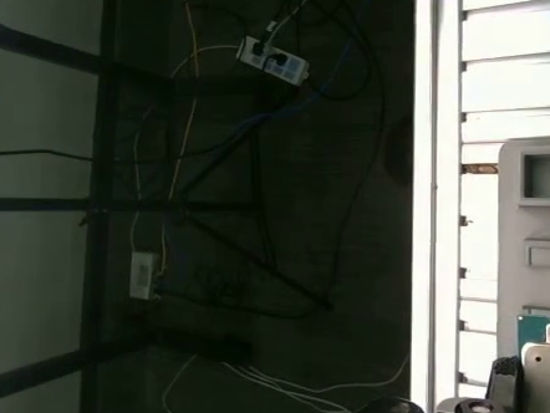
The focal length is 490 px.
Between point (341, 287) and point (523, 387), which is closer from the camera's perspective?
point (523, 387)

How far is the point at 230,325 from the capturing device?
1.381 meters

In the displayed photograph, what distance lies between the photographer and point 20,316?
1.409m

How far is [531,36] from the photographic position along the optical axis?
1.034 feet

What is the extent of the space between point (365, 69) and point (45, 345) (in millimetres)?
1184

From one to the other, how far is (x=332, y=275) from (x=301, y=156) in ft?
1.023

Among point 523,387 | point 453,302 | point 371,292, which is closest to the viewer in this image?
point 523,387

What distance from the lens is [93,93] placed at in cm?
150.7

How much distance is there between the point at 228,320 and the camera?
1.386 metres

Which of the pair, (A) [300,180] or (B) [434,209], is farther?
(A) [300,180]

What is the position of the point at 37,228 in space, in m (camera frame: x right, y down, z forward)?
(-0.660, 0.060, 1.423)

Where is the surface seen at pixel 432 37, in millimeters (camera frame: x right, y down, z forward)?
(112, -120, 339)

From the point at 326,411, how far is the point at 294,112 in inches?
29.63

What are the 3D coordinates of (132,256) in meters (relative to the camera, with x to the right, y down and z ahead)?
(-0.443, 0.157, 1.584)

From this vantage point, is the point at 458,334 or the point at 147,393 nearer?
the point at 458,334

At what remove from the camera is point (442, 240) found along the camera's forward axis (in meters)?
0.344

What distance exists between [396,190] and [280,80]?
0.433 metres

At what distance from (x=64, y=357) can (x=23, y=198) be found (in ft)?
1.614

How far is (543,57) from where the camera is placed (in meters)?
0.313

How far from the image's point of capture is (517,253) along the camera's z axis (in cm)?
31.8

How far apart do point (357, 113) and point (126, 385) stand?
1102 millimetres

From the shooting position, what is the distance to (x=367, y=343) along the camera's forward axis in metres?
1.165

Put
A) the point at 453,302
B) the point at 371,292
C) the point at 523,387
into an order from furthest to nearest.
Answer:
the point at 371,292, the point at 453,302, the point at 523,387
